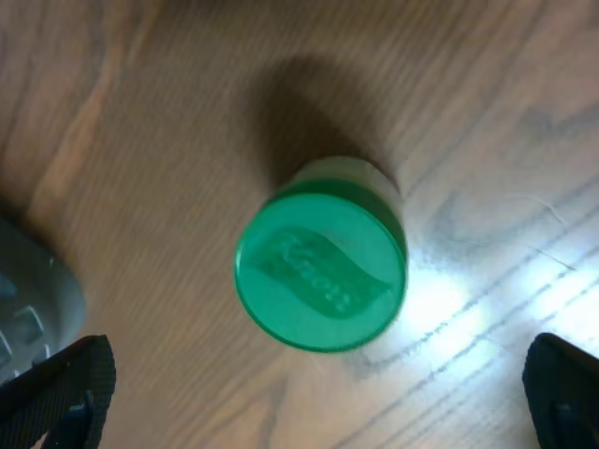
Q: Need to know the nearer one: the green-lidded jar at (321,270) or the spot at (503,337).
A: the green-lidded jar at (321,270)
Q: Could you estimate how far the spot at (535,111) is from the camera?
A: about 0.188 m
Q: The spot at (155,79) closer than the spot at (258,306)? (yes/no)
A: no
